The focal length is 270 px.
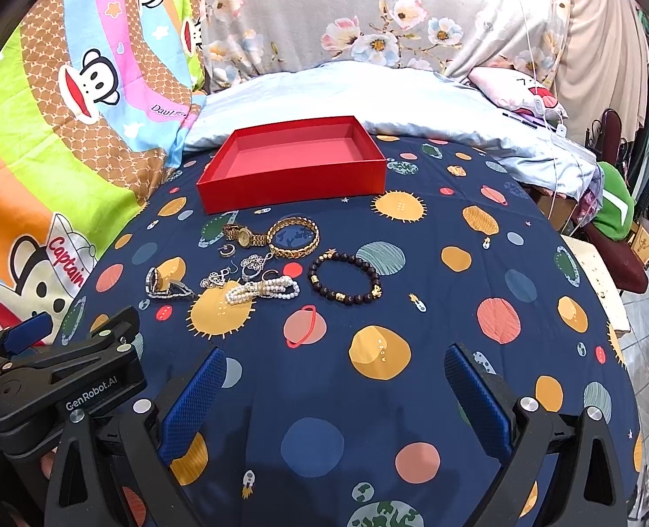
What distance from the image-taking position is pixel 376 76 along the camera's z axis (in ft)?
3.068

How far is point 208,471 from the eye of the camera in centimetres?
13.3

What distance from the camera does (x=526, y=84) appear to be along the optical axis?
68.8cm

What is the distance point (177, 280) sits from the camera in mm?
261

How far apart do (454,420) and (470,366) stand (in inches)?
3.99

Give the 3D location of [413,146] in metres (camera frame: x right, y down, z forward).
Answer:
(0.169, -0.230, 0.472)

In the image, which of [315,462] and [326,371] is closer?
[315,462]

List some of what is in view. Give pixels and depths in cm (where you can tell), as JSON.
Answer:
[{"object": "silver watch", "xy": [165, 285], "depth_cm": 25.9}, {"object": "pearl bracelet", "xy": [264, 289]}, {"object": "pale blue pillow", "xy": [356, 93], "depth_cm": 70.5}, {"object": "gold chain bracelet", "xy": [293, 237]}, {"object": "dark bead bracelet", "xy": [344, 279]}, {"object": "gold watch", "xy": [242, 235], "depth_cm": 29.0}]

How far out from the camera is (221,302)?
0.239m

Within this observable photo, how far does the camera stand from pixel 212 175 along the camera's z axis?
36.0cm

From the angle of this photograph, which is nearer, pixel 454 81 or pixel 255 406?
pixel 255 406

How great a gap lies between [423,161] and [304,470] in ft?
1.506

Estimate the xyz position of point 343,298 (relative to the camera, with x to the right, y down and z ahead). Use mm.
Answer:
(16, 30, 229)

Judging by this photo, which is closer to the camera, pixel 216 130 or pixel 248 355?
pixel 248 355

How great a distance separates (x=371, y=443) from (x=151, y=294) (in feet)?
0.804

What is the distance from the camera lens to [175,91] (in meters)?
0.605

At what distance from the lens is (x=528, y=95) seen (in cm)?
68.4

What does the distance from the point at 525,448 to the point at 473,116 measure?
803mm
